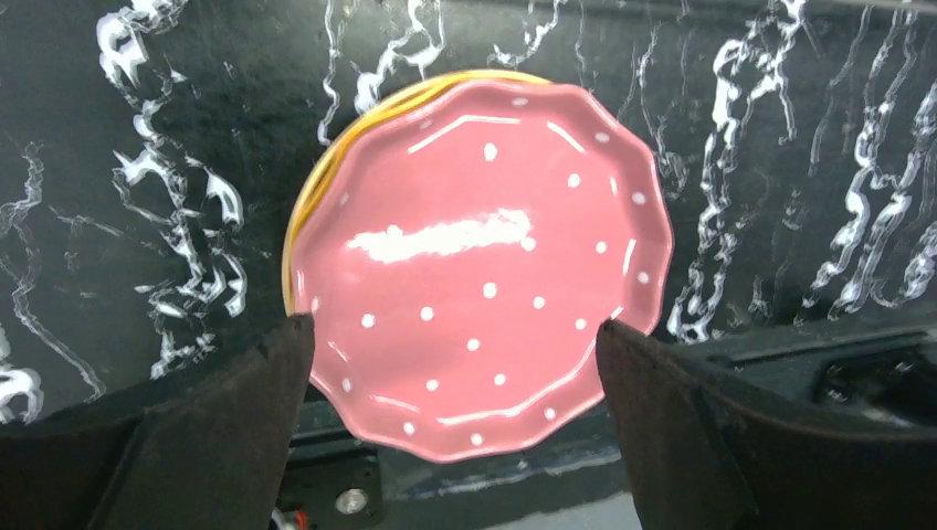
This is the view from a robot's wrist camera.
**Question:** What is the forward (approach-axis) distance from the jaw tips to the pink plate at pixel x=483, y=240?
[1] 3.6 centimeters
[2] 7.9 centimeters
[3] 1.6 centimeters
[4] 0.7 centimeters
**Answer:** [2] 7.9 centimeters

**Question:** Align with the pink plate at pixel x=483, y=240: left or right?
[1] right
[2] left
**Answer:** [1] right

**Question:** What advance is still needed to bring the fingertips level with the yellow plate at pixel x=421, y=93?
[1] 6.0 centimeters
[2] 9.8 centimeters
**Answer:** [2] 9.8 centimeters

**Question:** Give the lateral move that would center the gripper on the yellow plate at pixel x=421, y=93.
**Answer:** 1.3 centimeters left

